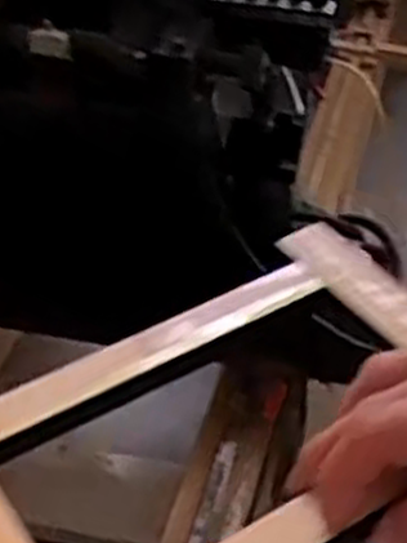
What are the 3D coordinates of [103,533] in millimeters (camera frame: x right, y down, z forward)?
(-179, 472, 1876)

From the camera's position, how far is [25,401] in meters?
0.45

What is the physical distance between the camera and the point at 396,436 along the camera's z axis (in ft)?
1.17

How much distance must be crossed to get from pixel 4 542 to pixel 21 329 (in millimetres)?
1474

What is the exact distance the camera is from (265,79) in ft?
4.78

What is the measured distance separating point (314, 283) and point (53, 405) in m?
0.14

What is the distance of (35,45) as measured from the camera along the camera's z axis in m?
1.49

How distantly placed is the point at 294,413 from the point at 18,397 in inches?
53.88

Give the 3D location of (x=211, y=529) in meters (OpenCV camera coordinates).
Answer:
(0.013, 0.375, 1.500)

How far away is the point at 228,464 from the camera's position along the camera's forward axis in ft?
5.21

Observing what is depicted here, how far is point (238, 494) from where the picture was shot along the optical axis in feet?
5.12

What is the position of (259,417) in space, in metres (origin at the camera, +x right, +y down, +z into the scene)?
(0.095, 0.245, 1.729)

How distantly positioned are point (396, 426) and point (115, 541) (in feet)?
5.20

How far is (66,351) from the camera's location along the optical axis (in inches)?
77.10

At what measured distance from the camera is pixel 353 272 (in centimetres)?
50.2

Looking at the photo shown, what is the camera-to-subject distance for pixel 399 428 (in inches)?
14.03
